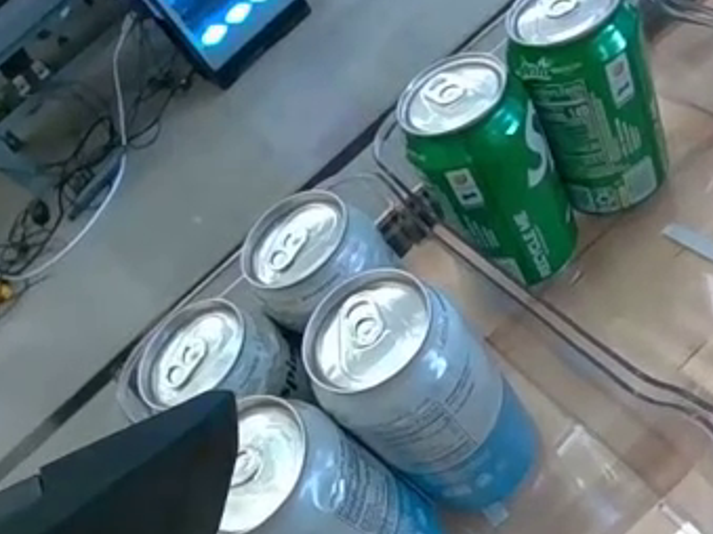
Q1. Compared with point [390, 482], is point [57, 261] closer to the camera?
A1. no

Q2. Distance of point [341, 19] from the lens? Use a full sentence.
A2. The range from the camera to point [341, 19] is 2.56 m.

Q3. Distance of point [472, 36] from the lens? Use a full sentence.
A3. From the lens, point [472, 36] is about 2.11 m away.

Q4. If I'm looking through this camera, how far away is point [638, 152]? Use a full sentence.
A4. The estimated depth of point [638, 152] from the camera is 0.35 m.

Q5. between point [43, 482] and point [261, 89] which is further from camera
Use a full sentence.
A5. Between point [43, 482] and point [261, 89], the object deeper in the scene is point [261, 89].

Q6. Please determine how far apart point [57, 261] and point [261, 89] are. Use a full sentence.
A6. Measured in 3D, the distance from point [57, 261] to point [261, 89] is 0.95 m.

